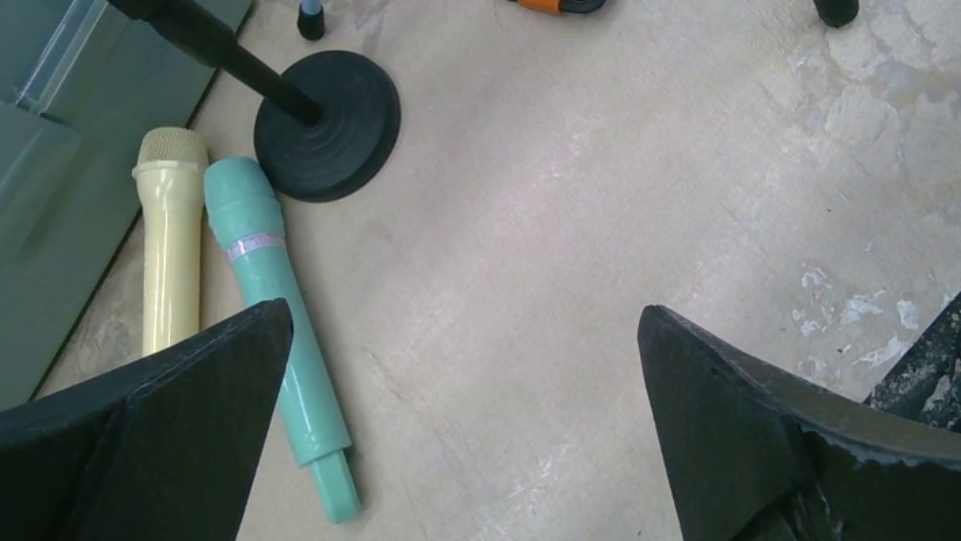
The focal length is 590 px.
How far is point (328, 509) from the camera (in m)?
0.321
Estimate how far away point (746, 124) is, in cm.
33.1
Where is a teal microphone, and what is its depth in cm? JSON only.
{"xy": [246, 222], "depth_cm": 37.0}
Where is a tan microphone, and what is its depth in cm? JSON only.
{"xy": [174, 156], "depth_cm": 39.6}
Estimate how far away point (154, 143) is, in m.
0.400
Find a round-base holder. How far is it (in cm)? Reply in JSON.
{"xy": [318, 159], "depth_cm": 39.1}
